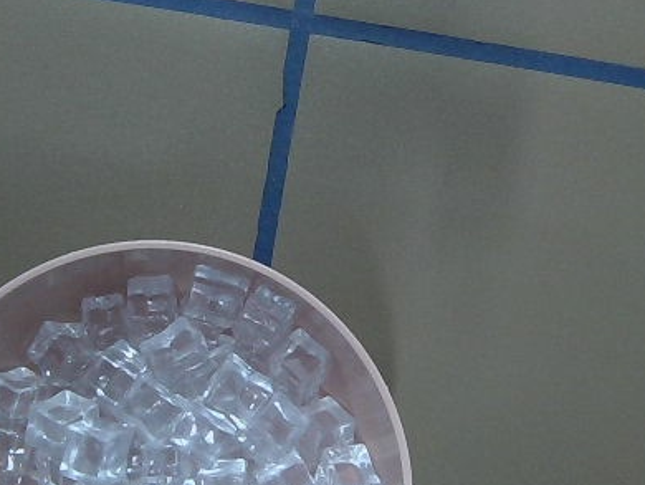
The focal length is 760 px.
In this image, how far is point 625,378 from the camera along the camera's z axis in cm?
40.5

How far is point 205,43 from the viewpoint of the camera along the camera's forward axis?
394 mm

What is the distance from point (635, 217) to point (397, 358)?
14.3 centimetres

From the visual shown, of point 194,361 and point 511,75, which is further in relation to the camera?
point 511,75

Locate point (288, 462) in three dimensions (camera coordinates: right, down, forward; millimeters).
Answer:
(-15, 98, 336)

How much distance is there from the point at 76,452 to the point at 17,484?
0.036 metres

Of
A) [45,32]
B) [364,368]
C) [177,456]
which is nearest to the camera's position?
[364,368]

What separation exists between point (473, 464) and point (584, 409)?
0.211 feet

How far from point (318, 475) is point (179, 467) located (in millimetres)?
62

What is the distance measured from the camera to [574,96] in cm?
40.7

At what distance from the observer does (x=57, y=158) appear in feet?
1.268

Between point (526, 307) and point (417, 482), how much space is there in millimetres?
107

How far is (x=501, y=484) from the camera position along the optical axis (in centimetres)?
39.8

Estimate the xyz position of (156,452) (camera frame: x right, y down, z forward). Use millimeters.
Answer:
(-73, 93, 330)

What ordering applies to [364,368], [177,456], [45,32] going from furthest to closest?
[45,32]
[177,456]
[364,368]

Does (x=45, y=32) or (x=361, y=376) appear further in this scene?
(x=45, y=32)

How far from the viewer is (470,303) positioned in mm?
400

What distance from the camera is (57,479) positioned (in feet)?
1.089

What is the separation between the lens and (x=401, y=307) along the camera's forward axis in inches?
15.63

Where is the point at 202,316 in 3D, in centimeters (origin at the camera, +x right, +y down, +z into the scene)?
(-5.3, 3.3, 33.5)

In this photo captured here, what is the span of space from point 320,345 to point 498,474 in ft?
0.440

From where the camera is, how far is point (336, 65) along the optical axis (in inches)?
15.71

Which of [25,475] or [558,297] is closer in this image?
[25,475]
